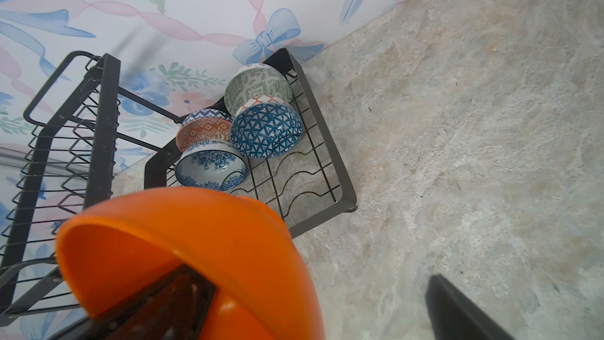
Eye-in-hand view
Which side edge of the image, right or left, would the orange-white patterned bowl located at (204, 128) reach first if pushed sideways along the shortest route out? Left
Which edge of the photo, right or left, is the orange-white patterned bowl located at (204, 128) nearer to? Left
